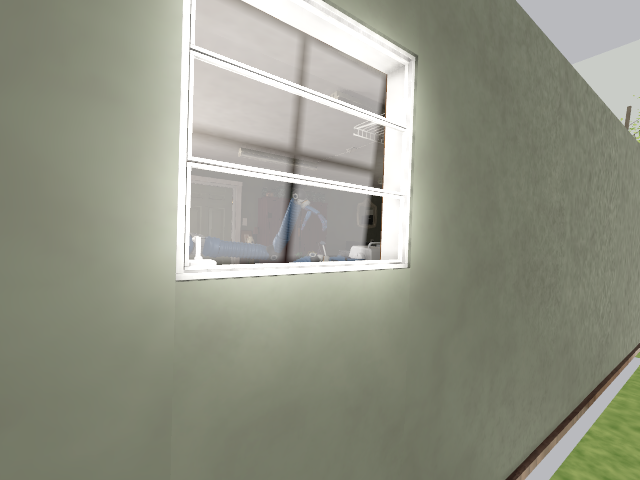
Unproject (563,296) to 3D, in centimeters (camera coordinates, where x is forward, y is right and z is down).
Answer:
(182.2, 156.2, 36.3)

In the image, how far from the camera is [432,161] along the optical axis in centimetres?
99.2

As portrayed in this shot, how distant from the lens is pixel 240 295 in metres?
0.617

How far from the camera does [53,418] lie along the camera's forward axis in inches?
17.72

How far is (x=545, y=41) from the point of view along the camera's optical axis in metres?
1.531

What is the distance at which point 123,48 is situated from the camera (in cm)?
48.7

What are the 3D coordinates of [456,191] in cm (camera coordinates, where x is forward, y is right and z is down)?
(108.4, 52.1, -18.5)

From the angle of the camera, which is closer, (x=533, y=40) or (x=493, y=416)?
(x=493, y=416)

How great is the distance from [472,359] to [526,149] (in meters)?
1.067

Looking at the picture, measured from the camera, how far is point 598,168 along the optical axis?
2198 millimetres

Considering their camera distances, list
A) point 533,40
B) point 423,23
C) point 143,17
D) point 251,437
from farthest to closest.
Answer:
point 533,40
point 423,23
point 251,437
point 143,17

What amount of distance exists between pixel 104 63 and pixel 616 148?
3.643 meters

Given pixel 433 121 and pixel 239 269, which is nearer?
pixel 239 269

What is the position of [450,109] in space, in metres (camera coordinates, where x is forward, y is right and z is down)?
(1.045, 0.480, -0.480)

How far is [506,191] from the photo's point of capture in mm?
1322

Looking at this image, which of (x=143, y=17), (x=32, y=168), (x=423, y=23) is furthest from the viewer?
(x=423, y=23)

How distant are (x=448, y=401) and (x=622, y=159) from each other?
10.244 ft

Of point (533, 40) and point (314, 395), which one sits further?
point (533, 40)

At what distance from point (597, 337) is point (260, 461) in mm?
2957

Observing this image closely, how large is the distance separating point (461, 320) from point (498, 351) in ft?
1.265

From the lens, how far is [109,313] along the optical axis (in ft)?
1.597

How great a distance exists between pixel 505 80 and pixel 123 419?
1759 mm

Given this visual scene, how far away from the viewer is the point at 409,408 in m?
0.961
